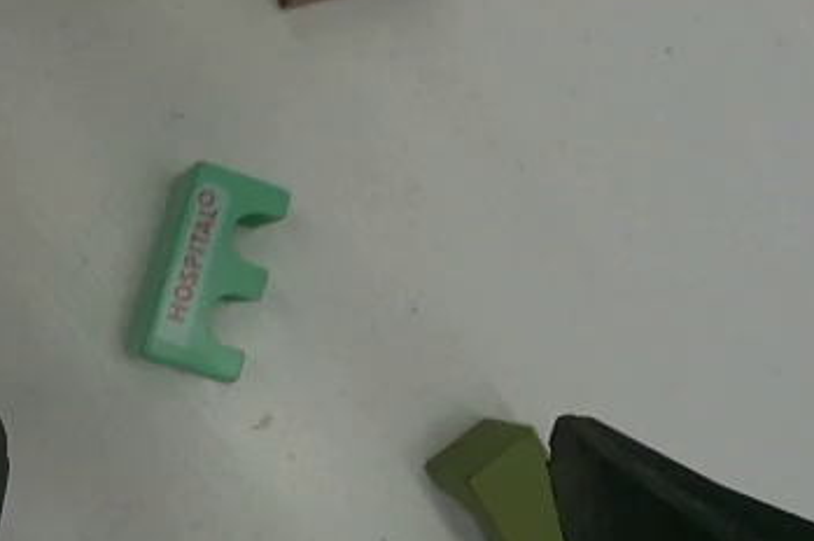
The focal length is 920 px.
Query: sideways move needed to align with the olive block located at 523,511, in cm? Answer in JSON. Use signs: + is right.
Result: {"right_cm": 7.3}
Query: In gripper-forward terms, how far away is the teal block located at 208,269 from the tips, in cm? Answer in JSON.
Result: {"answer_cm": 9.1}
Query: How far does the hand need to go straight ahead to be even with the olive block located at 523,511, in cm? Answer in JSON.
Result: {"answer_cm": 5.3}
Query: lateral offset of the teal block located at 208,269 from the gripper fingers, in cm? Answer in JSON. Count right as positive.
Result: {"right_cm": -2.3}
